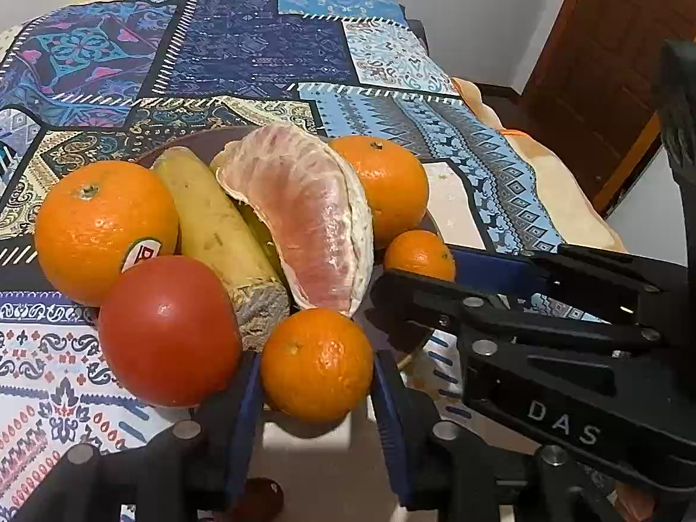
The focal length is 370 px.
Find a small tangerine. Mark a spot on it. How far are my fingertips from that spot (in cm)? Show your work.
Where the fingertips would meet: pixel (319, 363), depth ~ 13.1 cm
Small tangerine: pixel (317, 364), depth ~ 10.5 cm
Forward = object depth - fingertip depth = 10.5 - 13.1 = -2.6 cm
Right of the fingertips ~ 0.0 cm
Down from the fingertips ~ -0.7 cm
Total distance = sqrt(forward**2 + right**2 + down**2) = sqrt((-2.6)**2 + 0.0**2 + (-0.7)**2) = 2.7 cm
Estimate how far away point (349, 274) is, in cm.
13.4
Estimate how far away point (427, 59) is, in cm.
38.7
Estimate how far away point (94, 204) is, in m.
0.112
